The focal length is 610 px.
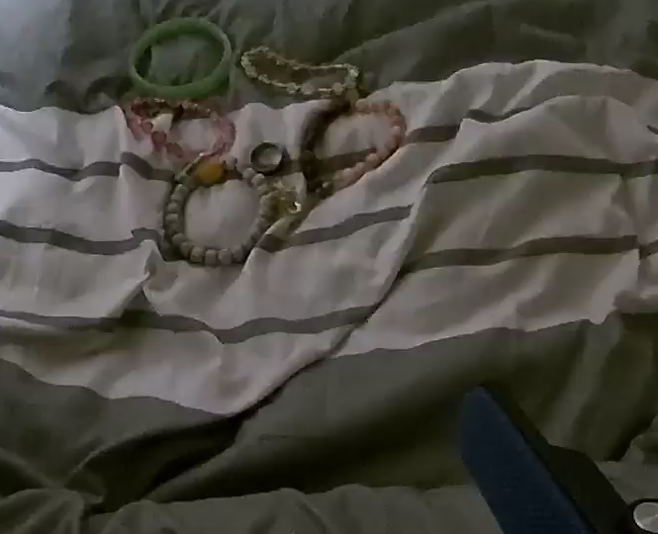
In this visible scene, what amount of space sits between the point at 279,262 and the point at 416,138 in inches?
4.46

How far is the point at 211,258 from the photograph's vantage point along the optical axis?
13.04 inches

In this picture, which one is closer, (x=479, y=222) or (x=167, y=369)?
(x=167, y=369)

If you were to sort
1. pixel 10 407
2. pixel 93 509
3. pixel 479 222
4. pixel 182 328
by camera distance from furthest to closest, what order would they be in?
1. pixel 479 222
2. pixel 182 328
3. pixel 10 407
4. pixel 93 509

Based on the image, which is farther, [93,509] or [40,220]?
[40,220]

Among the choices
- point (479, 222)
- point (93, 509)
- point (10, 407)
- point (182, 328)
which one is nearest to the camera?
point (93, 509)

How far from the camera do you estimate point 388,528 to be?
0.692 ft

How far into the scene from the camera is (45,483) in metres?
0.243

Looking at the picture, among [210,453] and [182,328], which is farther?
[182,328]

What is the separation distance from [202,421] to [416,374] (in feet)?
0.331

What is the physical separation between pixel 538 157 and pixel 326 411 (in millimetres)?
191

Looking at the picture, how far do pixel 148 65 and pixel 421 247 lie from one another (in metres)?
0.225

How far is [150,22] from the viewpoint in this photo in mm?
408

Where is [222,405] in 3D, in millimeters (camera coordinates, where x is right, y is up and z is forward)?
(-48, -65, 278)

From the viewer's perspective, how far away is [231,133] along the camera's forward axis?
0.371 meters

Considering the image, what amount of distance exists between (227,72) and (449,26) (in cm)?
16.1

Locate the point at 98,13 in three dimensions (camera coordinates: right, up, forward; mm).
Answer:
(-166, 188, 400)

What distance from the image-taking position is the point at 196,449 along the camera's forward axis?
0.266m

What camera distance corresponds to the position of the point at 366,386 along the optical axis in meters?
0.283

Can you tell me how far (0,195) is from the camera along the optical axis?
32.2 centimetres

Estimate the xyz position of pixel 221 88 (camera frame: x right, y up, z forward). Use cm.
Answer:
(-7.0, 11.8, 38.9)

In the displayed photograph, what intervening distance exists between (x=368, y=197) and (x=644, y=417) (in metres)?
0.199

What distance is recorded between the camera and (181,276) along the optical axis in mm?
320
